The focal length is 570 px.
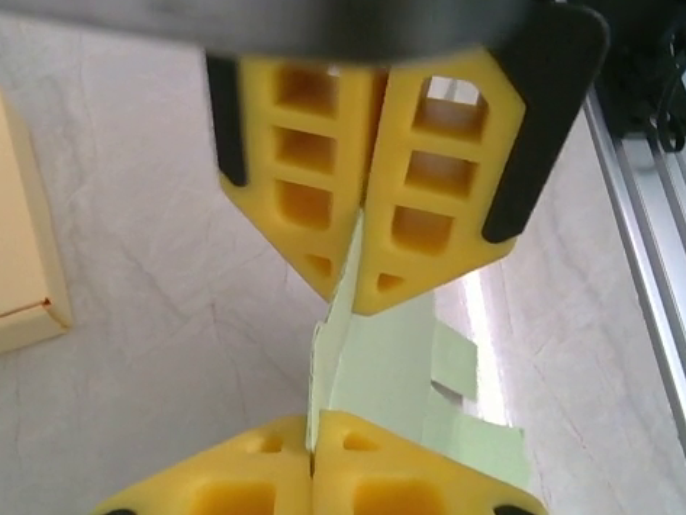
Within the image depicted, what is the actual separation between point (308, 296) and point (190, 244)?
0.08 metres

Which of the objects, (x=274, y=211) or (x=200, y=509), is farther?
(x=274, y=211)

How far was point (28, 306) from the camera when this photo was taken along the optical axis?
27.8 cm

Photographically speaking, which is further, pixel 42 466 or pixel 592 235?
pixel 592 235

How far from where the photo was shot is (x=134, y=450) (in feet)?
1.00

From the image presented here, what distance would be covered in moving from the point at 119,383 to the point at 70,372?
0.093ft

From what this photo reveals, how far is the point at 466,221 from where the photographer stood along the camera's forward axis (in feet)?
0.31

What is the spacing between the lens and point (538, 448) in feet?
1.12

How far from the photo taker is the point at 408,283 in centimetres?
10.7

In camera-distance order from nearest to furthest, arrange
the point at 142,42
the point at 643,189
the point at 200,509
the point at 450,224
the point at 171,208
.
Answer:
the point at 200,509
the point at 450,224
the point at 171,208
the point at 142,42
the point at 643,189

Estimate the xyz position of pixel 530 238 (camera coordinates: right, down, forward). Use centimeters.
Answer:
(12.6, -1.3, 39.4)

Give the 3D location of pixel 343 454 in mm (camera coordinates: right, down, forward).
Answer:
(0, 26, 77)

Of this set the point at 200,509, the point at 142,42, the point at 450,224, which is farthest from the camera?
the point at 142,42

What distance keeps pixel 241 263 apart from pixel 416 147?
0.909 feet

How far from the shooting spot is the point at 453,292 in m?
0.37

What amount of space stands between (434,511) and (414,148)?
0.05m

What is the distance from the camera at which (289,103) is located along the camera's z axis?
3.50 inches

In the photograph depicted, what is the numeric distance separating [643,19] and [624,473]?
0.32m

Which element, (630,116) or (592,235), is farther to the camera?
(630,116)

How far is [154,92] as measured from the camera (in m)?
0.39

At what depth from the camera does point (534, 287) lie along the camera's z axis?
1.249ft

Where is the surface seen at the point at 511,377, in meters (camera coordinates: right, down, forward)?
(0.102, 0.073, 0.355)

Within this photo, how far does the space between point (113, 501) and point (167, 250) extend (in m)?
0.29
